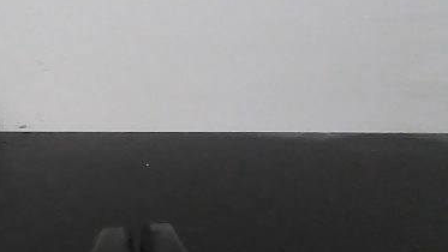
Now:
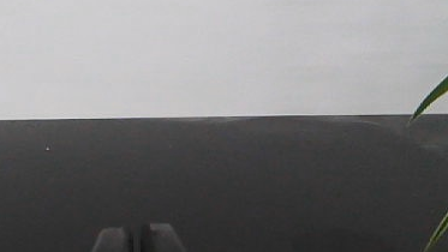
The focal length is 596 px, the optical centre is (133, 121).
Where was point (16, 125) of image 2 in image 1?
[117, 137]
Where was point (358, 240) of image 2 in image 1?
out of view
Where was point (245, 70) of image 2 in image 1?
[347, 86]
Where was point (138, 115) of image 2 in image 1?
[235, 130]
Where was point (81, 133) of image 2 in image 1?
[179, 149]
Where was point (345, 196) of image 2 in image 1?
out of view
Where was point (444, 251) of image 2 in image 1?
out of view
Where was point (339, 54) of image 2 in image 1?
out of view
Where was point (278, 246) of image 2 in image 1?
out of view
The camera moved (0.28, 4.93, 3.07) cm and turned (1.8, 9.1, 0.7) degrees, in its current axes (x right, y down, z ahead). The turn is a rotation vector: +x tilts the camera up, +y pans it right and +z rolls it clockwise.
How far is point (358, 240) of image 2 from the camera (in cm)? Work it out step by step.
Same point in image 1: out of view, so can't triangulate
Depth by eye ~ 53.1 cm
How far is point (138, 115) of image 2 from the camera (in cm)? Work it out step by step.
Same point in image 1: (235, 130)
Lens distortion: small
With the camera's turn undone = (235, 130) rotated by (-1.8, -9.1, -0.7) degrees = (140, 148)
Parallax in y = 148 - 115 = 33 px
Pixels from centre = 148 - 121 = 27 px
Depth = (focal length * move down - pixels from centre * move ahead) / parallax = (596 * 4.93 - 27 * 3.07) / 33 = (2938.28 - 82.89) / 33 = 2855.39 / 33 = 86.5 cm
